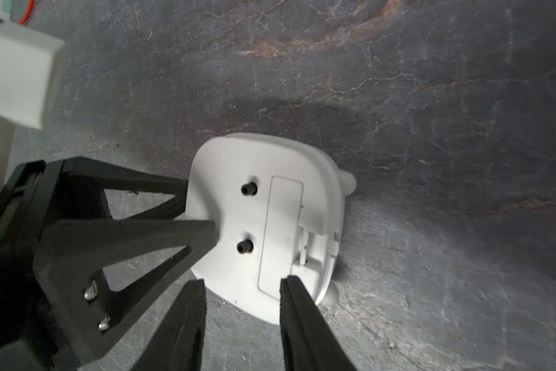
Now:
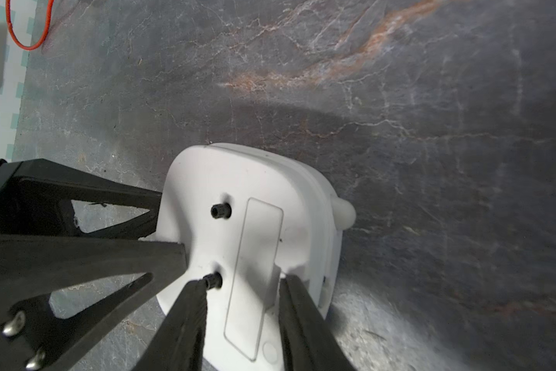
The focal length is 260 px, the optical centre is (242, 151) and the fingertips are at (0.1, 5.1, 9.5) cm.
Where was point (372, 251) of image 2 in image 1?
[391, 183]
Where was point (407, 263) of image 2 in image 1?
[420, 188]
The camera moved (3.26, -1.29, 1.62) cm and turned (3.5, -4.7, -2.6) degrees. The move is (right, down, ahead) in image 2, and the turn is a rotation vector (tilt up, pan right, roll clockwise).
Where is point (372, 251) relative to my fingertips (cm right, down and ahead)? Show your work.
In image 1: (391, 183)
Lens distortion: small
Without the rotation = (391, 183) rotated by (-3.5, 4.7, 2.6) degrees = (420, 209)
Parallax in x = 420 - 372 = 48 px
Pixels from centre = 420 - 242 = 178 px
Depth = (focal length · move right - pixels from centre · move ahead) / parallax = (260 · 3.26 - 178 · 1.62) / 48 = (847.6 - 288.36) / 48 = 559.24 / 48 = 11.7 cm
Right of the camera ≈ 5.9 cm
Down from the camera ≈ 4.2 cm
Offset = (right, down, depth) - fingertips = (5.9, 4.2, 11.7) - (0.1, 5.1, 9.5) = (5.8, -0.9, 2.2) cm
Is that point where the fingertips would close? no
